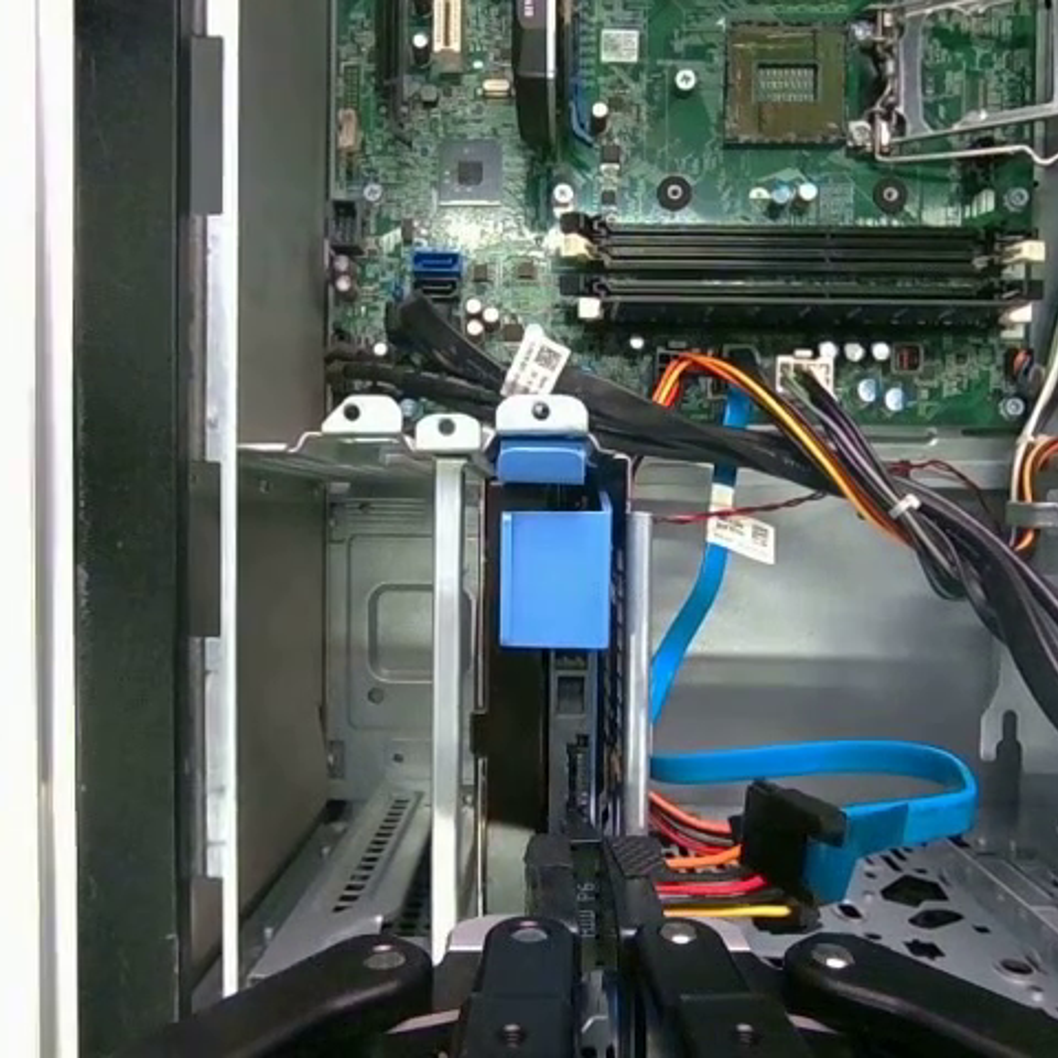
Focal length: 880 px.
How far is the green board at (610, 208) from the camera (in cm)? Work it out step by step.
Real size ~ 23.4 cm
Edges: (361, 204), (1029, 216)
Size in pixels = sqrt((1029 - 361)**2 + (216 - 204)**2) = 668 px
Distance = focal length * real size / size in pixels = 880 * 23.4 / 668 = 30.8 cm
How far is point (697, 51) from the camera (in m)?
0.305
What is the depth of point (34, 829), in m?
0.339
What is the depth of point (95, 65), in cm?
15.1
